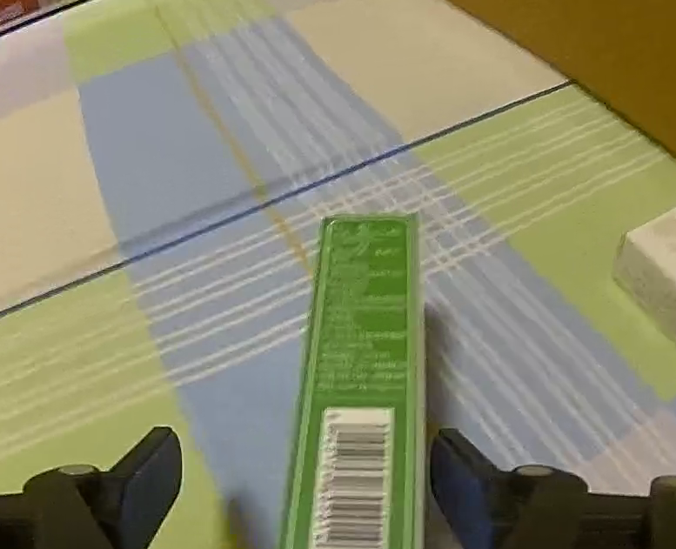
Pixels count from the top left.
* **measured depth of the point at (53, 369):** 23.7 centimeters
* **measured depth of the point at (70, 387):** 23.0 centimeters
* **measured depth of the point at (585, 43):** 31.5 centimeters
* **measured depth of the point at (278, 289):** 25.7 centimeters
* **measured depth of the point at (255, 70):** 37.2 centimeters
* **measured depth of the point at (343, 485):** 13.1 centimeters
